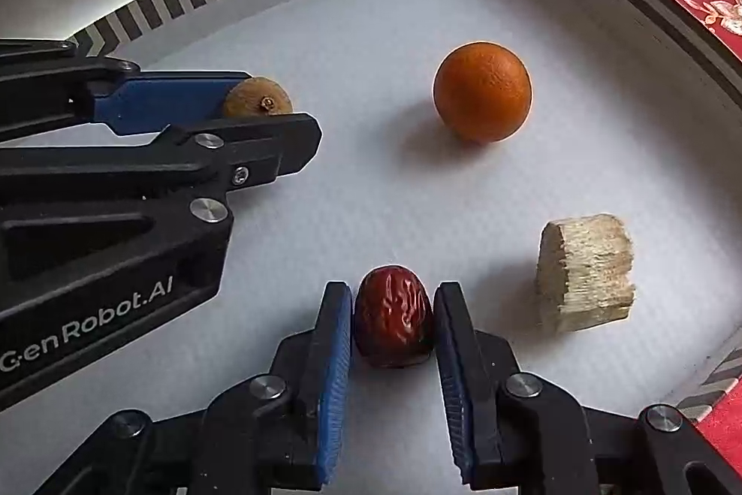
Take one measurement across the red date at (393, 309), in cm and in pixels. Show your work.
Physical span ≈ 2.7 cm
Edge pixels: (393, 265), (393, 368)
Apparent span = 368 − 265 = 103 px
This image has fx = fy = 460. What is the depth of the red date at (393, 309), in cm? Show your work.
Distance from the camera = focal length × physical span / apparent span = 460 × 2.7 / 103 = 12.1 cm
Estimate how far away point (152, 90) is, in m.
0.122
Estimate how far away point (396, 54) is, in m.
0.183
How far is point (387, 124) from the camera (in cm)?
16.6
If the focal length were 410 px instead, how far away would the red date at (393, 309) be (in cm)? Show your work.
Distance from the camera = focal length × physical span / apparent span = 410 × 2.7 / 103 = 10.7 cm
